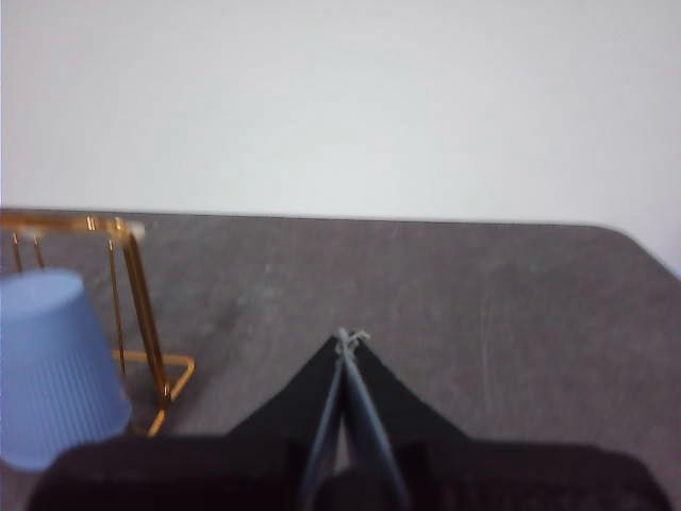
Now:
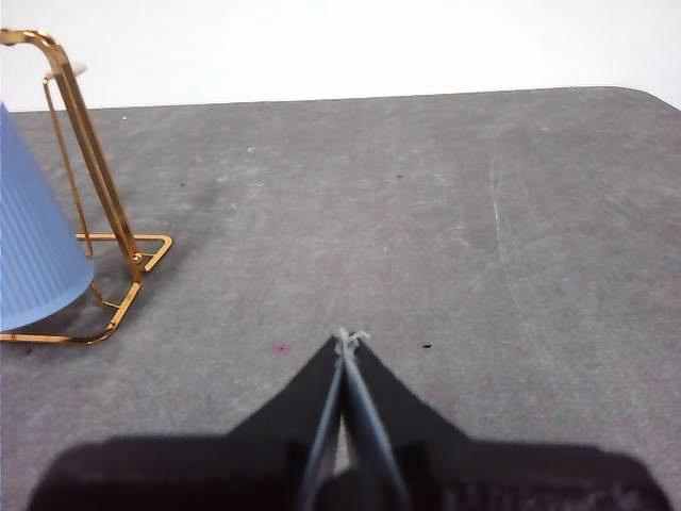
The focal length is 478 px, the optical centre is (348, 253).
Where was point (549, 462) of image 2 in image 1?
on the gripper
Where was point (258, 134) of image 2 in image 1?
[275, 252]
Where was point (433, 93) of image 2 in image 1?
[435, 219]
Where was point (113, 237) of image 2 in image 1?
[144, 361]
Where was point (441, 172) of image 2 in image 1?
[437, 308]
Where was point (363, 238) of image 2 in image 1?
hidden
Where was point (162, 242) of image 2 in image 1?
[186, 367]
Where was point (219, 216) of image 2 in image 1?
[238, 341]
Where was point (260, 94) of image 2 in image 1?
[279, 209]
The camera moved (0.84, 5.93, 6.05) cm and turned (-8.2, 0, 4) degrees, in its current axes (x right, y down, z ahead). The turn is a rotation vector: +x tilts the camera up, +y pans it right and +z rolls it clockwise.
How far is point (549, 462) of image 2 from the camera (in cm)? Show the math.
In image 1: it moves with the camera, so can't triangulate
Depth ≈ 5.5 cm
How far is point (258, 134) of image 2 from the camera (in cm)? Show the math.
In image 1: (275, 252)
Lens distortion: small
With the camera's turn undone = (275, 252) rotated by (8.2, 0, -4) degrees = (272, 188)
Shift in y = 188 − 134 = 54 px
Pixels from centre = 188 − 253 = -65 px
Depth = (focal length × move down − pixels from centre × move ahead) ÷ shift = (478 × 5.93 − (-65) × 6.05) ÷ 54 = (2834.54 − (-393.25)) ÷ 54 = 3227.79 ÷ 54 = 59.8 cm
